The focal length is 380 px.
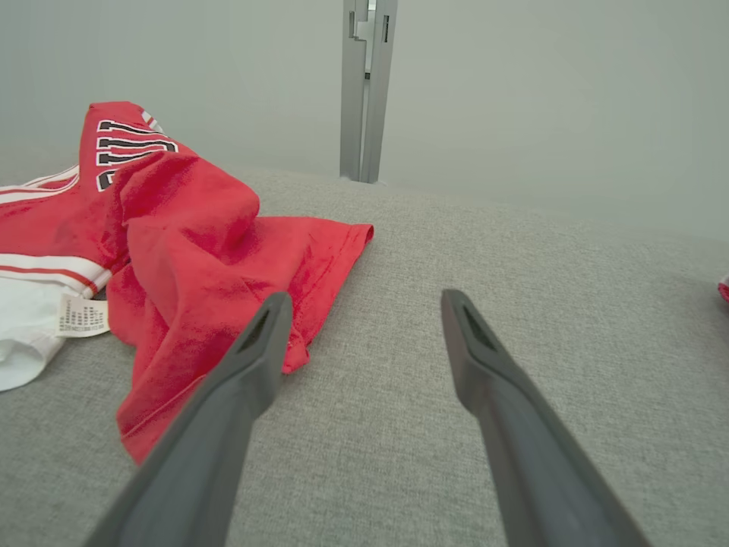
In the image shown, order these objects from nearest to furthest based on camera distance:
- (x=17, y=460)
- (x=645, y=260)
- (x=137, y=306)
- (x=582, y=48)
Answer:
(x=17, y=460) < (x=137, y=306) < (x=645, y=260) < (x=582, y=48)

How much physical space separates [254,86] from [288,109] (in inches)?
2.81

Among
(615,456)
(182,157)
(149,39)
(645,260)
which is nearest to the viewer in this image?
(615,456)

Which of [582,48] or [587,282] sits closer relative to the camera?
[587,282]

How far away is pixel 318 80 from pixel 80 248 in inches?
20.35

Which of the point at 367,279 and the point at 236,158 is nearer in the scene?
the point at 367,279

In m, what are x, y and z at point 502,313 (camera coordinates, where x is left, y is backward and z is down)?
(-0.087, -0.238, 0.025)

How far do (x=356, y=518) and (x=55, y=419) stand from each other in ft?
0.463

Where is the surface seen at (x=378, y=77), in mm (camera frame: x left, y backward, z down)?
(-23, -598, -314)

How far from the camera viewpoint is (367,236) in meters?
0.272

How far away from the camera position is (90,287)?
205 mm

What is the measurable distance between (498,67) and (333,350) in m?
0.541

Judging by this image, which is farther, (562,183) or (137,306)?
(562,183)

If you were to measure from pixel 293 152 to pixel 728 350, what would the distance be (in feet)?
2.148

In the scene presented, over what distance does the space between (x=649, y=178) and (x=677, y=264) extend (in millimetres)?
380

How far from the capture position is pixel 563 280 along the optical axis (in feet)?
0.895

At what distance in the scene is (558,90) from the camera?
55.8 cm

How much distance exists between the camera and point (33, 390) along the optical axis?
17.0 cm

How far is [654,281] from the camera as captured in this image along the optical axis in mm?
287

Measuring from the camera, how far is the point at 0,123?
79.9cm

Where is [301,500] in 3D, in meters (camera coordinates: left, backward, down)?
(0.025, -0.148, 0.091)

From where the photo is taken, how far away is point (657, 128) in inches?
22.03

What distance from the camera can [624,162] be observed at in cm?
59.7
